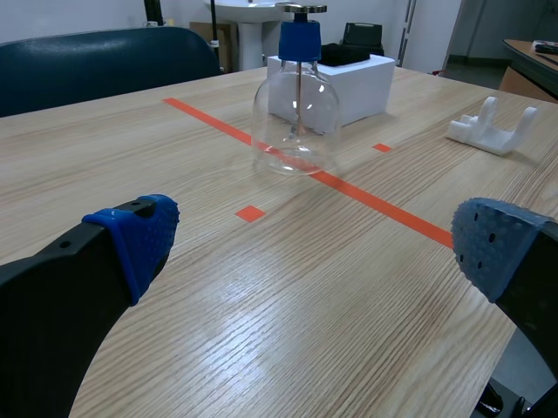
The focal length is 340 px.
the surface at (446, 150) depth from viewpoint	0.435 m
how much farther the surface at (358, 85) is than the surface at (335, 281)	0.219 m
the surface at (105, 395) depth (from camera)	0.171 m
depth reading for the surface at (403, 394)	0.179 m
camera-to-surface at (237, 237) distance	0.277 m
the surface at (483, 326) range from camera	0.217 m
